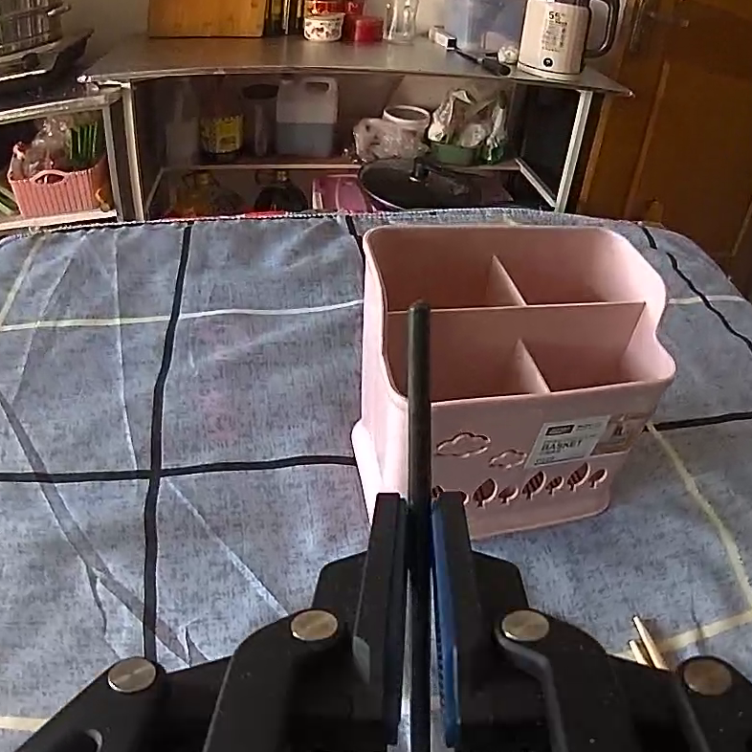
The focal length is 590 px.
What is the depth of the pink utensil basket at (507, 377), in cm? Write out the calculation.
Real size ≈ 17.1 cm
Opposite edges: (510, 533), (520, 226)
Size in the image = √((520 - 510)² + (533 - 226)²) = 307 px
Depth = focal length · real size / size in the image = 590 · 17.1 / 307 = 32.9 cm
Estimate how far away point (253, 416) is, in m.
0.360
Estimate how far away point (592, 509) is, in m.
0.337
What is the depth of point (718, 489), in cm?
35.5
